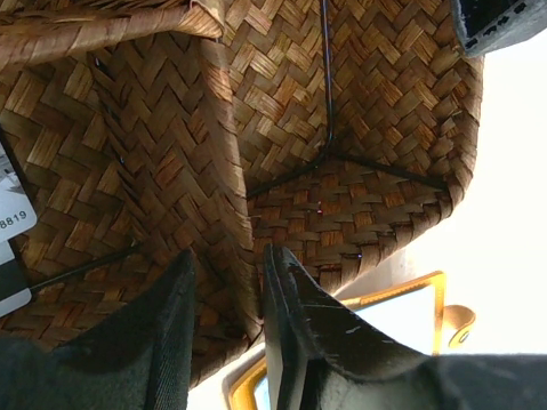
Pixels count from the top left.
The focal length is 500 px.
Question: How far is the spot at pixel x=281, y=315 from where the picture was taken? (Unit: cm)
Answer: 12.2

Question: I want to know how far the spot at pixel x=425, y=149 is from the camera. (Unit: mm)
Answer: 206

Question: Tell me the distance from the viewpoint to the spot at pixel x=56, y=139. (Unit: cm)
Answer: 16.4

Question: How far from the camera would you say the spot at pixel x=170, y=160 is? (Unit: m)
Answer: 0.147

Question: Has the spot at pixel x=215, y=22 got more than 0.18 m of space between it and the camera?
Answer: No.

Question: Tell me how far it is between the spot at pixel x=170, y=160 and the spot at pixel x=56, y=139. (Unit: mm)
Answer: 47

